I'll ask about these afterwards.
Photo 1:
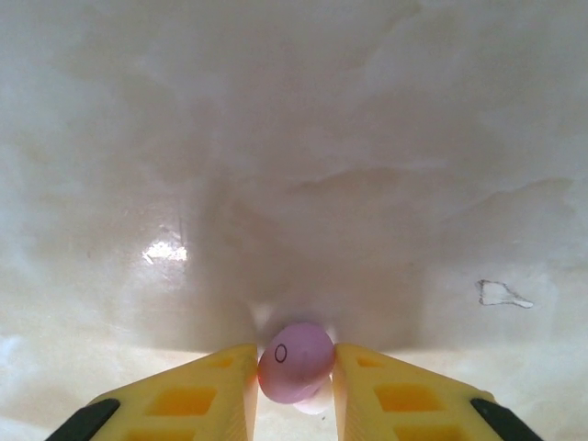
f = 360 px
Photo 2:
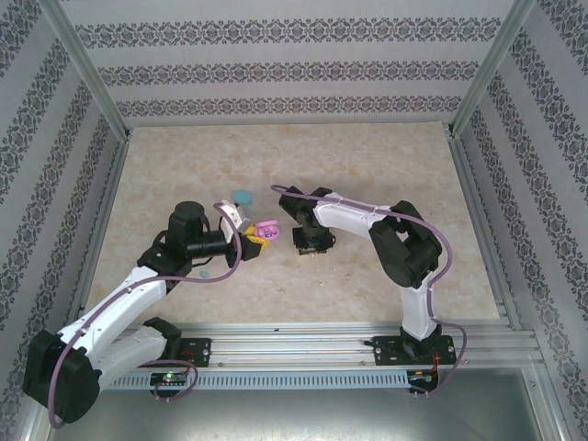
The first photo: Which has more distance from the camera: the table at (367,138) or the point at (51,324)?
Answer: The point at (51,324).
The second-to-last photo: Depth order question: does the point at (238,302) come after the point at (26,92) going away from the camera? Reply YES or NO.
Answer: YES.
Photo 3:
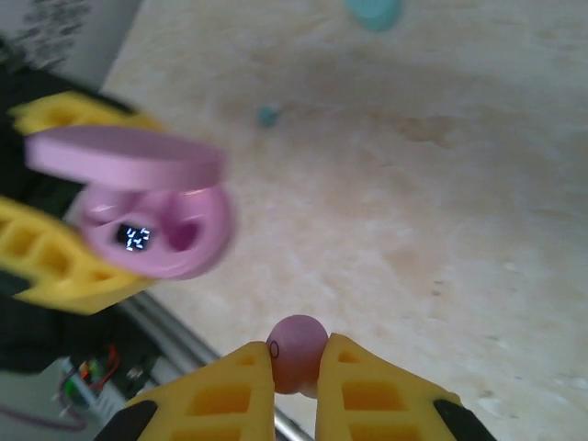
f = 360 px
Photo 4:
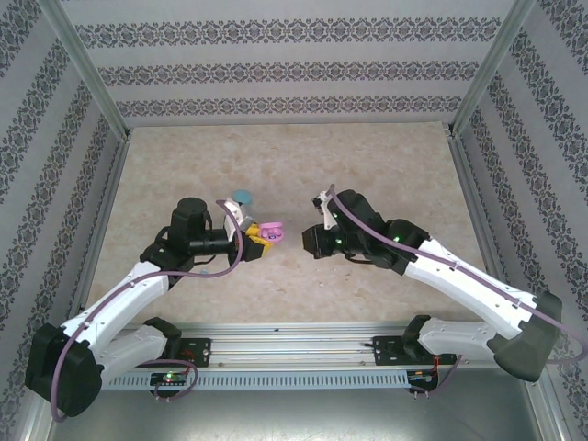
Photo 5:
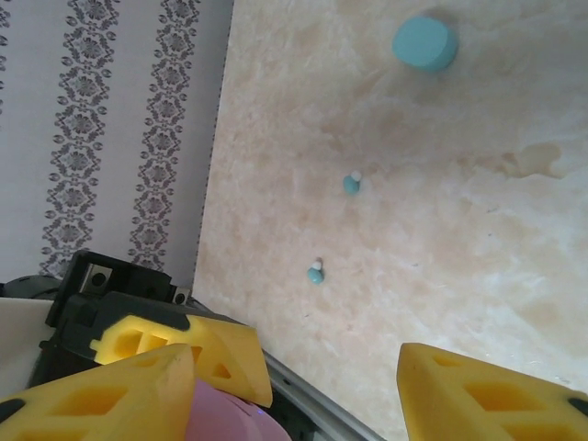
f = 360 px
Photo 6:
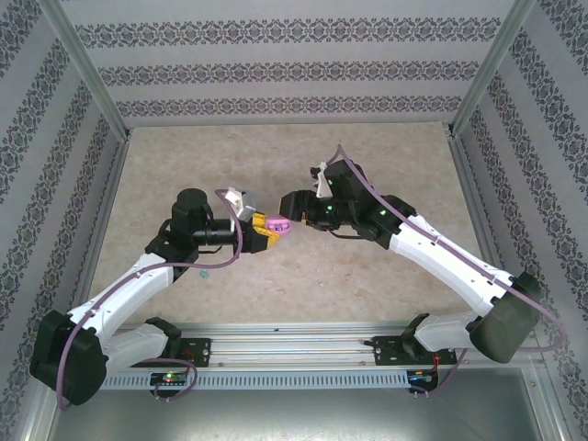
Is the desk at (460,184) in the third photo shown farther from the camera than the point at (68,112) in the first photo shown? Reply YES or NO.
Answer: YES.
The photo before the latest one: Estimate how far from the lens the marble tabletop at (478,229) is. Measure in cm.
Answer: About 30.0 centimetres.
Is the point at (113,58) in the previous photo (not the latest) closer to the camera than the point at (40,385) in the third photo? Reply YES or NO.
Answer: NO.
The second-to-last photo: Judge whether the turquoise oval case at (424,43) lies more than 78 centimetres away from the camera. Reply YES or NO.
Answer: NO.
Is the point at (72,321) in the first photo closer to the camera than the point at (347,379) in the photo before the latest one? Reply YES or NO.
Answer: YES.
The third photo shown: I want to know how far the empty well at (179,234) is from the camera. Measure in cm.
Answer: About 11.9 centimetres.
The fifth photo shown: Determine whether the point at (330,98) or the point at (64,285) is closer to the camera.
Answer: The point at (64,285).
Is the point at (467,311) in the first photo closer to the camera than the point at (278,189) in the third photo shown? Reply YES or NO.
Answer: YES.
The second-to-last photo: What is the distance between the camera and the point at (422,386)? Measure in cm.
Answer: About 7.7 centimetres.
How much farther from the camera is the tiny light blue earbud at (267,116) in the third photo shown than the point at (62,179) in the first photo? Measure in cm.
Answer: 30.8 centimetres.
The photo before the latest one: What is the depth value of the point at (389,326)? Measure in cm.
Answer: About 35.8 centimetres.
